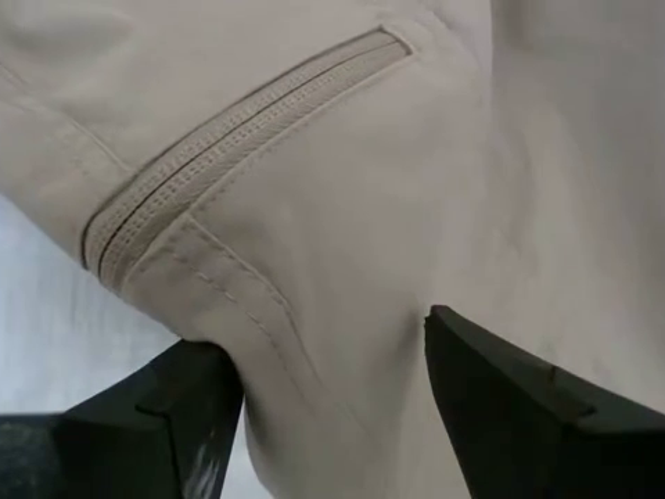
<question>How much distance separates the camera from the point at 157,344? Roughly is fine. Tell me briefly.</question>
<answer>Estimated at 0.14 meters.</answer>
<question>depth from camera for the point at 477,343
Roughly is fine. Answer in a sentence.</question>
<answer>That's 0.08 meters.</answer>
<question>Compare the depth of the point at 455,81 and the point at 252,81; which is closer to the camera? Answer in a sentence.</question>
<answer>I'd say the point at 252,81.</answer>
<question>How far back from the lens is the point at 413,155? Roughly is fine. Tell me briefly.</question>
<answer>Close to 0.13 meters.</answer>
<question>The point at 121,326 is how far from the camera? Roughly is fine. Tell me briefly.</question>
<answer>Depth: 0.14 meters.</answer>
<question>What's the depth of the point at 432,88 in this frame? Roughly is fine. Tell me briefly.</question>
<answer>Approximately 0.13 meters.</answer>
